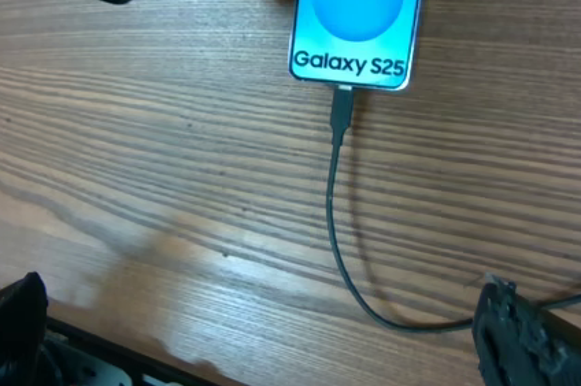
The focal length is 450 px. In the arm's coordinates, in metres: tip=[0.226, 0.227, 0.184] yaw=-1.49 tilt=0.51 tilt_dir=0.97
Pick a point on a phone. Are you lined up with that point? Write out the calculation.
Phone: pixel (355, 26)
Going straight down, the gripper lands at: (390, 165)
Error right in the image ≈ -0.021 m
Error up in the image ≈ 0.083 m
Image right, in the arm's axes = (cos(yaw), sin(yaw)) = (cos(-1.49), sin(-1.49)) = (0.081, -0.997)
Image up, in the arm's axes = (-sin(yaw), cos(yaw)) = (0.997, 0.081)
Move = error right × image right + error up × image up = -0.021 × (0.081, -0.997) + 0.083 × (0.997, 0.081) = (0.081, 0.028) m
New position = tip + move = (0.226, 0.227) + (0.081, 0.028) = (0.307, 0.255) m
Distance to move = √(0.081² + 0.028²) = 0.086 m
Lined up (within 0.02 m)? 0.086 ≥ 0.02, so no
